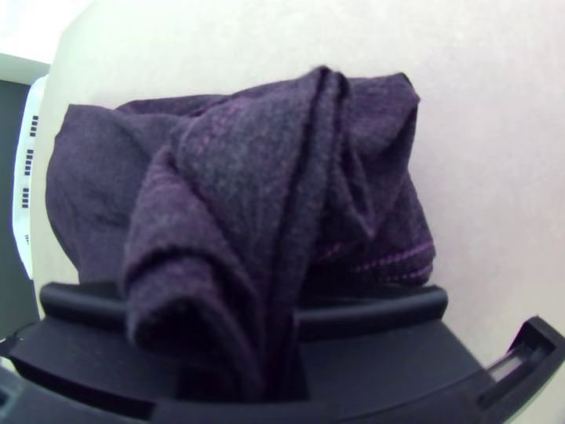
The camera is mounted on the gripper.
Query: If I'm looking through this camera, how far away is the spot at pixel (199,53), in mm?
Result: Approximately 146 millimeters
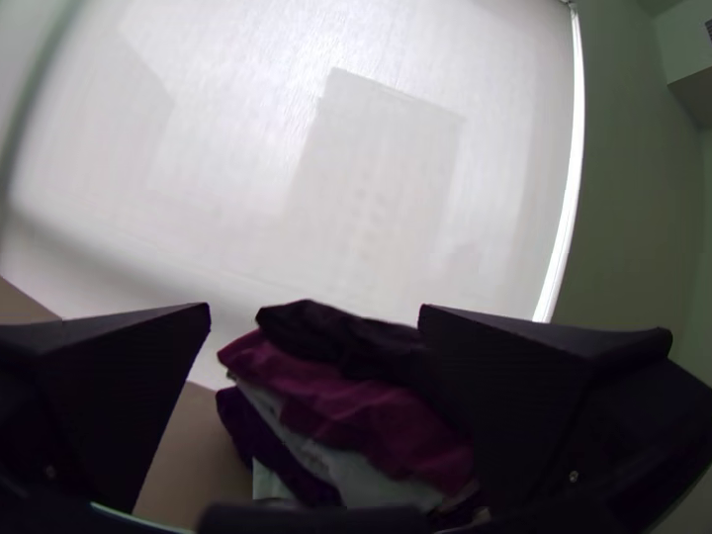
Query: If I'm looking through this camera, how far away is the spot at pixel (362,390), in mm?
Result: Approximately 287 millimeters
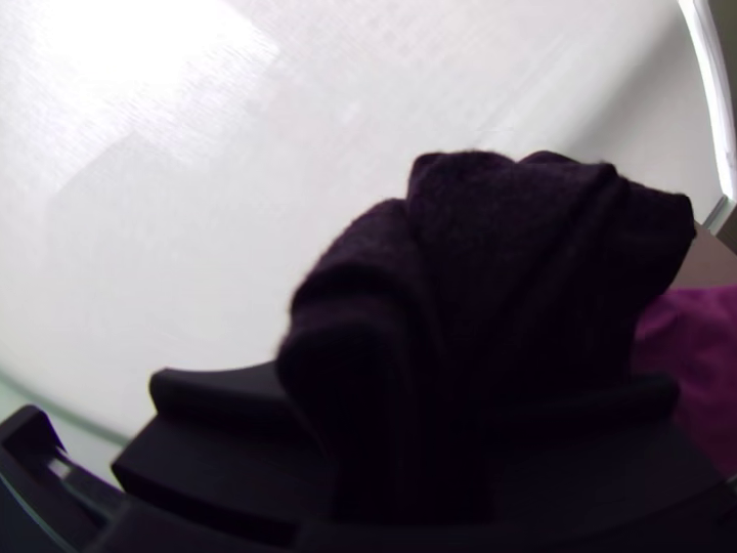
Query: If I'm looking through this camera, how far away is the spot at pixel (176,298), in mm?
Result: Approximately 401 millimeters
